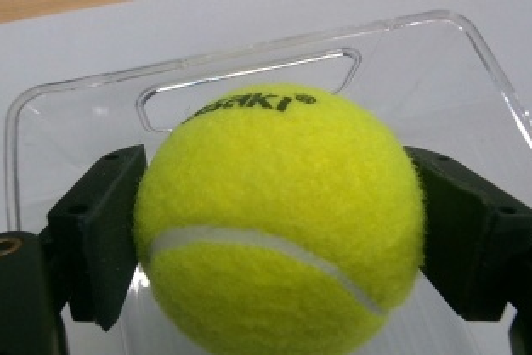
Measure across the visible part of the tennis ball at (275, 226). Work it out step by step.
Actual size ~ 6.8 cm
Edge pixels: (135, 226), (422, 226)
Size in pixels = 422 - 135 = 287 px
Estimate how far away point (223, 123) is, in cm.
8.1
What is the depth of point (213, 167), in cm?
7.6
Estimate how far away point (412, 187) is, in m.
0.084
